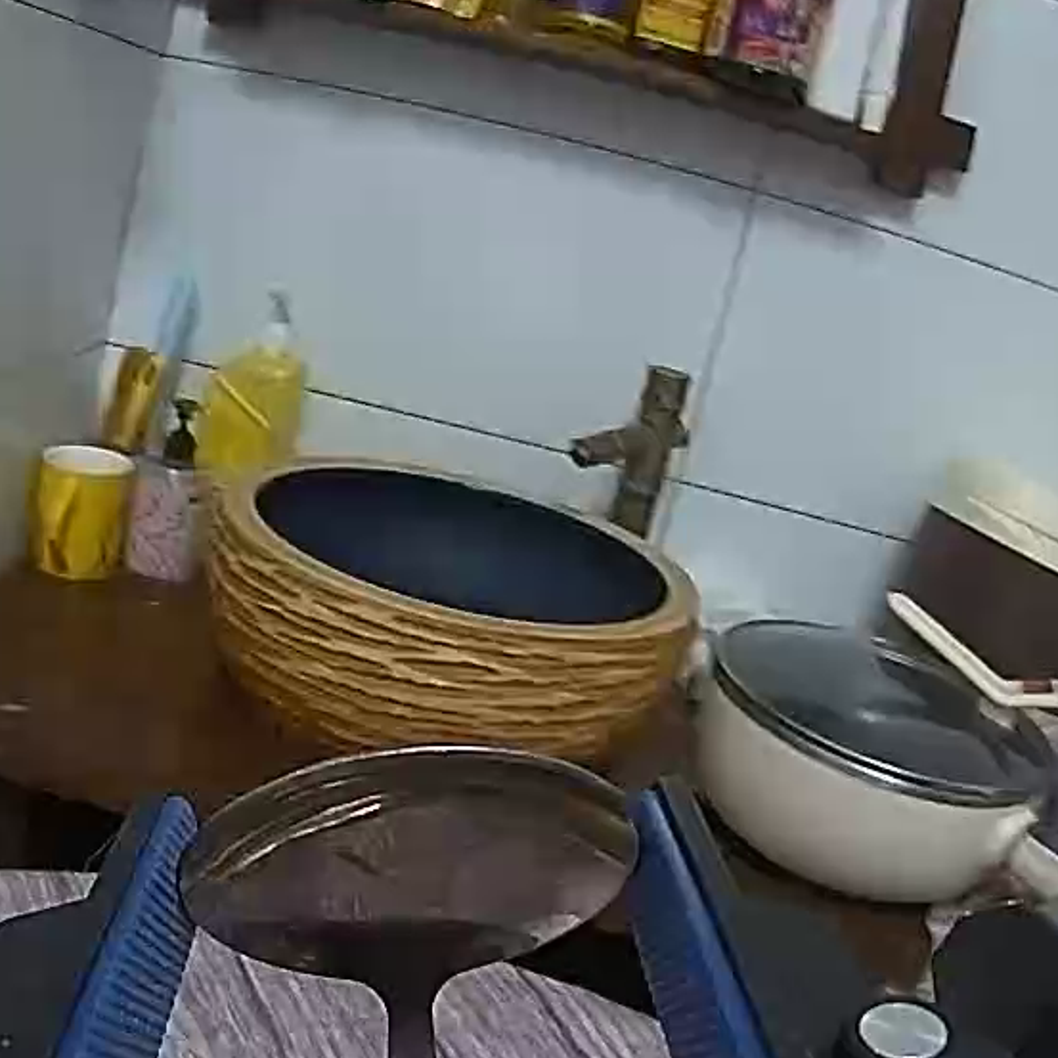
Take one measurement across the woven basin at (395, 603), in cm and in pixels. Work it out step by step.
Actual size ≈ 34.9 cm
Edges: (212, 594), (696, 622)
Apparent size = √((696 − 212)² + (622 − 594)²) = 485 px
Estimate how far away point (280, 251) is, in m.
1.122
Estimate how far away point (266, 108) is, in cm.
108.8
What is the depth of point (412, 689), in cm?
75.9
